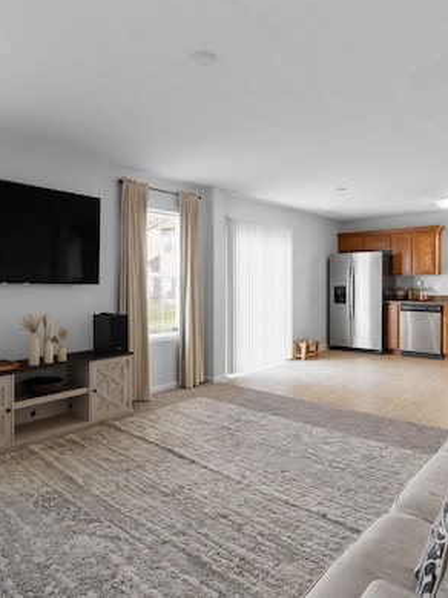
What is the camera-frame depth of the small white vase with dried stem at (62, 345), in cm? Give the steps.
Edges: (62, 328), (61, 362)
True span across the line of sight ≈ 30.3 cm
Span in pixels = sqrt((62 - 61)^2 + (362 - 328)^2) = 34 px
Focal length ≈ 440 px
Distance = focal length * true span / span in pixels = 440 * 30.3 / 34 = 392.1 cm
